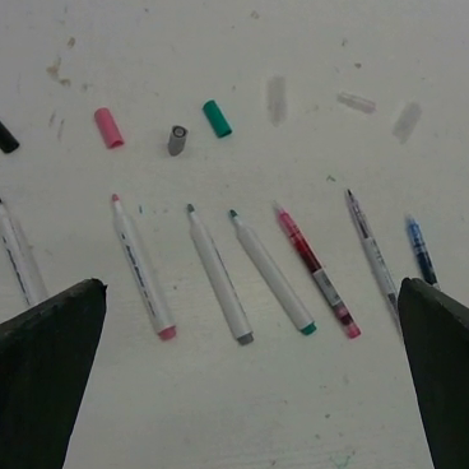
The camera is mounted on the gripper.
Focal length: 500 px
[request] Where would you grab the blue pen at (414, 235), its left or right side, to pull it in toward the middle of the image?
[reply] left
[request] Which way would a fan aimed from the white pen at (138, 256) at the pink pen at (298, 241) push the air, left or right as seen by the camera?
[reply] right
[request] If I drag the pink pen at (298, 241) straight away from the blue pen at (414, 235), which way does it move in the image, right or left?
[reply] left
